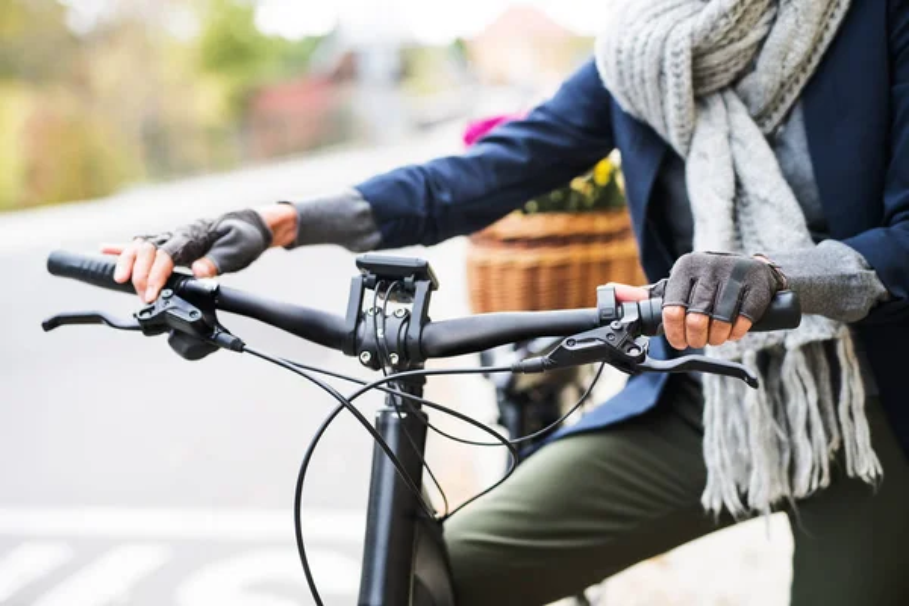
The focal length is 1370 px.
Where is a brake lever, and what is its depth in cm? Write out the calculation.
Location: (165, 320)
Edges: (44, 320), (241, 340)
Size in the image = √((241 − 44)² + (340 − 320)²) = 198 px
True size ≈ 16.2 cm
Distance = focal length × true size ÷ size in the image = 1370 × 16.2 ÷ 198 = 112.1 cm
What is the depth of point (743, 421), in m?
1.367
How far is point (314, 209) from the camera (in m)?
1.375
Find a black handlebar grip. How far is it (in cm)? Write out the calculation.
Location: (767, 323)
Edges: (626, 303), (800, 312)
Size in the image = √((800 − 626)² + (312 − 303)²) = 174 px
True size ≈ 13.3 cm
Distance = focal length × true size ÷ size in the image = 1370 × 13.3 ÷ 174 = 104.7 cm
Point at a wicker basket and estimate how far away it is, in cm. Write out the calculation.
Location: (550, 259)
Edges: (467, 276), (635, 244)
Size in the image = √((635 − 467)² + (276 − 244)²) = 171 px
True size ≈ 23.7 cm
Distance = focal length × true size ÷ size in the image = 1370 × 23.7 ÷ 171 = 189.9 cm
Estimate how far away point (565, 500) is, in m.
1.387
